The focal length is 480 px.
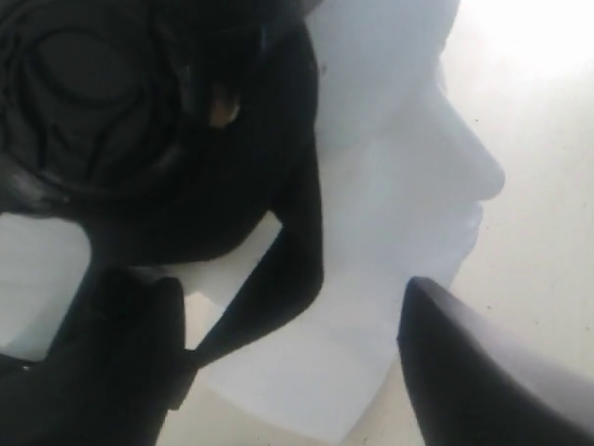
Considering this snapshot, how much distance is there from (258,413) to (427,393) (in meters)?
0.284

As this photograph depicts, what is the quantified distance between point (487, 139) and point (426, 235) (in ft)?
1.075

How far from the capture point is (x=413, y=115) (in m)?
0.137

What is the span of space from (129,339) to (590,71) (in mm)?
523

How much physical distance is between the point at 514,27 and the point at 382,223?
48.0cm

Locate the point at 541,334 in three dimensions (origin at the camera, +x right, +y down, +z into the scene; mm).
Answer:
(178, 80, 355)

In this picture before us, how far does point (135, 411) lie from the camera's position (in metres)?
0.088

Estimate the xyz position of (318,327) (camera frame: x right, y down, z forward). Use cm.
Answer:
(1.5, 7.5, 35.0)

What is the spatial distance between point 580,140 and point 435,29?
1.212ft

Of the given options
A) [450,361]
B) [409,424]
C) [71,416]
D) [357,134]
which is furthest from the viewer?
[409,424]

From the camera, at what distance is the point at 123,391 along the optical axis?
3.23 inches

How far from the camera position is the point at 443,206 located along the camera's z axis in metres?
0.163

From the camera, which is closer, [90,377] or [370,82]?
[90,377]

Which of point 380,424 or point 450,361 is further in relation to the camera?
point 380,424

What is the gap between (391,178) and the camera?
5.86 inches

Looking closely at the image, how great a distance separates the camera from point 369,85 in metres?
0.122

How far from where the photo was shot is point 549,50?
0.498 m

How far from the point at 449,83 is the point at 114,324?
0.494 metres

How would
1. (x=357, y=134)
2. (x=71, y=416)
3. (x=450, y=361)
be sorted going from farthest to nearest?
(x=357, y=134) > (x=450, y=361) > (x=71, y=416)

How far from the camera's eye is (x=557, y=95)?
1.519 ft

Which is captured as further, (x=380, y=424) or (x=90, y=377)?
(x=380, y=424)

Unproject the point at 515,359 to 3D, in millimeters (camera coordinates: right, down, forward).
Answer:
(36, 22, 81)

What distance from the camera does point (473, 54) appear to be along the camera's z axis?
524 mm
